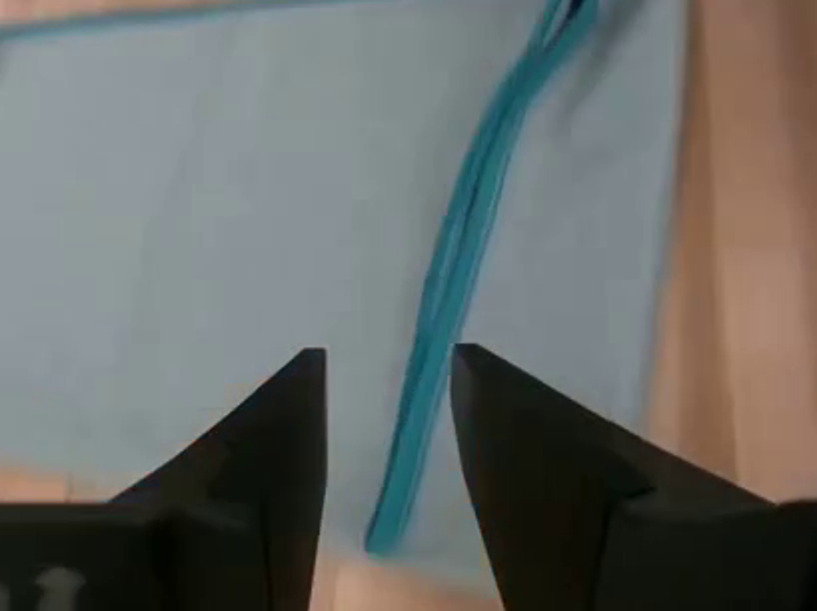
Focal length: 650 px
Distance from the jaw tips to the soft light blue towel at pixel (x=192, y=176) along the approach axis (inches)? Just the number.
4.9

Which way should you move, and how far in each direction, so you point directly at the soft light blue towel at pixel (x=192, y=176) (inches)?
left by 2.2, then up by 0.3

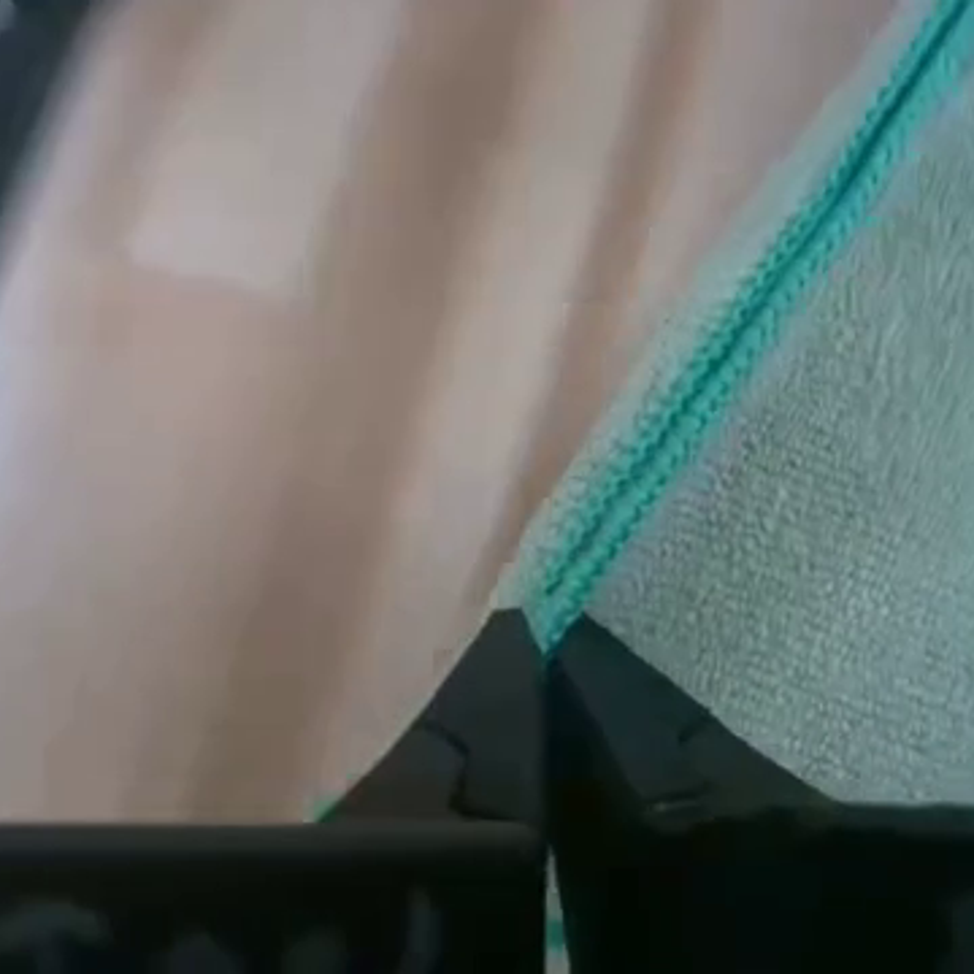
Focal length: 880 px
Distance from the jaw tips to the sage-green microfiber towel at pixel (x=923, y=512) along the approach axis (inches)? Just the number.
0.8

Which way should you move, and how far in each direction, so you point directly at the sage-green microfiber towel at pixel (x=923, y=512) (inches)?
right by 2.4, then up by 0.3

